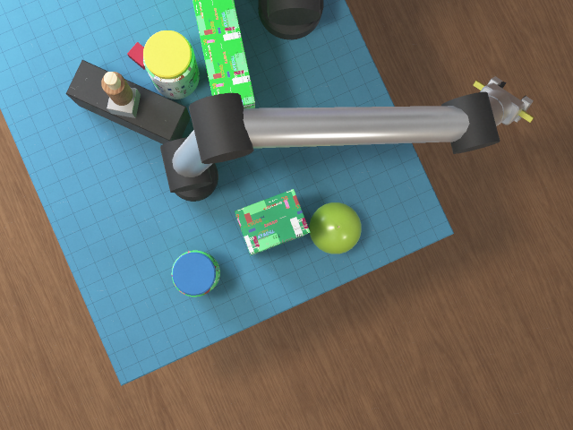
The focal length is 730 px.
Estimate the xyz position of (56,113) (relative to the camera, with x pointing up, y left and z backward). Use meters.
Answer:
(0.167, 0.378, -1.195)

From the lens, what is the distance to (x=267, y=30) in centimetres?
121.8

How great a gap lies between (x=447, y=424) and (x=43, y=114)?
132.3cm

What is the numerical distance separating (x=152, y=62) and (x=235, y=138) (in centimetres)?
31.8

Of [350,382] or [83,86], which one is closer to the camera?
[83,86]

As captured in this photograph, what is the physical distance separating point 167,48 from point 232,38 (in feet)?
0.368

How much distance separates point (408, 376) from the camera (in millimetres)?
1947

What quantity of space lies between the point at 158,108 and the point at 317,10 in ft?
0.934

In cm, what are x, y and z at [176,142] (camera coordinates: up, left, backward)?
(10.1, 15.4, -102.3)

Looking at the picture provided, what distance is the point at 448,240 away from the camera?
1977mm

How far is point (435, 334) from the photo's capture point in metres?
1.959

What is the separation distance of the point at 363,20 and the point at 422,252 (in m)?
0.649

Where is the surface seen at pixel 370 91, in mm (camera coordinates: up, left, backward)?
(205, -139, -1225)

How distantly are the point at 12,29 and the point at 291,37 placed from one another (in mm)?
462

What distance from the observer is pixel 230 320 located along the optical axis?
118.8 cm

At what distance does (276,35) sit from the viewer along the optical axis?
1.213 m

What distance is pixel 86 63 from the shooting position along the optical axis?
43.86 inches

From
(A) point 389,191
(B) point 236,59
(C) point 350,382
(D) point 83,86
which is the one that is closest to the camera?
(B) point 236,59

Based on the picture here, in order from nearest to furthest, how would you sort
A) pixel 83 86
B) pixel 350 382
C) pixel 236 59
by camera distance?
pixel 236 59, pixel 83 86, pixel 350 382

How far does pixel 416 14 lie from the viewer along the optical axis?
201.4 centimetres

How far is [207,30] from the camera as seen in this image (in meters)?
1.019
